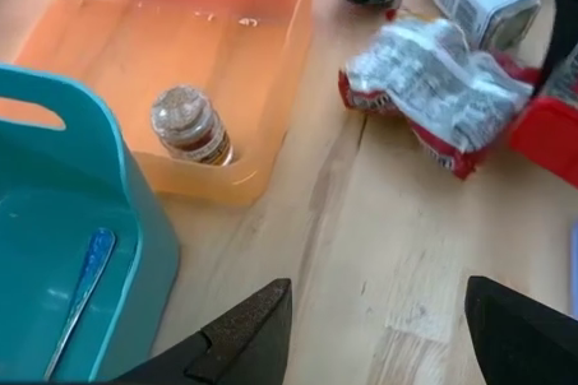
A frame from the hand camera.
I need to center on the teal bin located at 36,185. Shift left or right?
left

What's the left-right and up-down distance between where the gripper is pointing and the small spice jar located at 186,123 in mm? Number only. Use signs: + is right and up.
(-104, 26)

Lining up with the orange bin located at 135,40 — what's the left/right and up/down move for the gripper in mm? Number only. Positive means right and up.
(-185, 82)

how far do I still have to push forward to be even with the orange bin located at 135,40
[mm] Number only.
280

